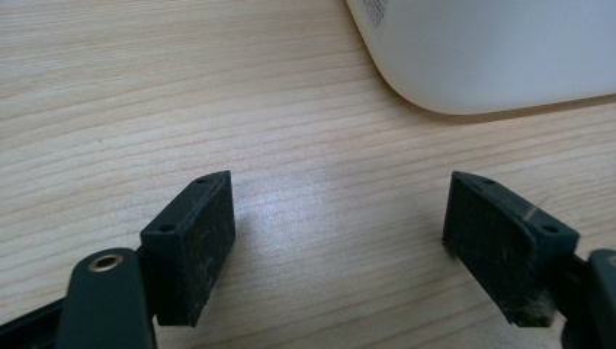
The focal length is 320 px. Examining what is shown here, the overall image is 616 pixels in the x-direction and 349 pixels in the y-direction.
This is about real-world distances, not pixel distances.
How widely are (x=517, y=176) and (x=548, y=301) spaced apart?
0.277ft

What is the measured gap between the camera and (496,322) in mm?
104

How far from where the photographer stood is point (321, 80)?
0.512 ft

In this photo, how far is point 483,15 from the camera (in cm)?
10.0

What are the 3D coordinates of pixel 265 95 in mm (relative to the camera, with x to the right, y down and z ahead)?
(-21, -38, 151)

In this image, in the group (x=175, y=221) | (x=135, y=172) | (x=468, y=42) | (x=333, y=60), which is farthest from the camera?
(x=333, y=60)

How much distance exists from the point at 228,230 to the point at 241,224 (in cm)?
3.1

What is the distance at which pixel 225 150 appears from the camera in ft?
0.450

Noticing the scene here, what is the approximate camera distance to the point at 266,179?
13.1 centimetres

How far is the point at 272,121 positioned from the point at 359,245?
67 mm

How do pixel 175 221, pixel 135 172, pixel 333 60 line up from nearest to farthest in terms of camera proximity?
pixel 175 221, pixel 135 172, pixel 333 60

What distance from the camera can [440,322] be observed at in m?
0.107

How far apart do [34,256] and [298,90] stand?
12.6 centimetres

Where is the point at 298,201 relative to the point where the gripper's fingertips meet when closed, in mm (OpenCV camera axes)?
(-13, 3, 13)

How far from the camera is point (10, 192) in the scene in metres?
0.127

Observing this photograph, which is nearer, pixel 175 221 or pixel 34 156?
pixel 175 221

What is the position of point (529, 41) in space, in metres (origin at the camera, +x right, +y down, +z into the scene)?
(0.075, -0.045, 0.106)

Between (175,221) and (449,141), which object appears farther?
(449,141)

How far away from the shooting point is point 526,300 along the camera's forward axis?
63 mm

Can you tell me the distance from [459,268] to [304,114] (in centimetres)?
9.0

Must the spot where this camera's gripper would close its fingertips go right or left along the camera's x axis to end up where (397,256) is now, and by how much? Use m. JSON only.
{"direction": "right", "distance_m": 0.024}

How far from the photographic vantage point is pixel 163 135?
141mm

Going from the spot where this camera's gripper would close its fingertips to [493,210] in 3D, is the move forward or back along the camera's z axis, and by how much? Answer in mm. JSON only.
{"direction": "back", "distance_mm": 41}

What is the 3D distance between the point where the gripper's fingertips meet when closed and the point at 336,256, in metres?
0.023

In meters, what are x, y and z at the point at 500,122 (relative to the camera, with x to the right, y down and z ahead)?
(0.089, -0.024, 0.146)

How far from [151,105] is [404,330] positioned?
0.143 meters

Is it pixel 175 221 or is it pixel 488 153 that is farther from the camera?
pixel 488 153
